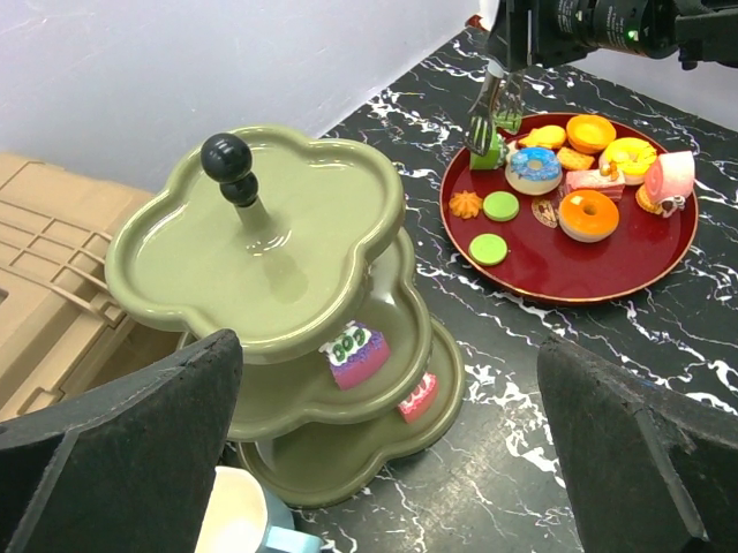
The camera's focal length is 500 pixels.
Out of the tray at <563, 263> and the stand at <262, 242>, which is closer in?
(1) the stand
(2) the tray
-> 1
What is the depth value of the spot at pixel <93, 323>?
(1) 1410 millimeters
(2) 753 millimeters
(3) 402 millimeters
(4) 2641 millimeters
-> 3
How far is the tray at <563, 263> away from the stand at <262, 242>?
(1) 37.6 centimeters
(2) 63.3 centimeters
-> 1
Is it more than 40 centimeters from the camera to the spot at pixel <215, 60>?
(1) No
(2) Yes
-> 2
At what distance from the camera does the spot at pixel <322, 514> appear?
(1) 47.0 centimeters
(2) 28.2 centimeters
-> 1
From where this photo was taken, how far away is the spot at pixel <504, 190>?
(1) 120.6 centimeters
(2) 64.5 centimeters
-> 2
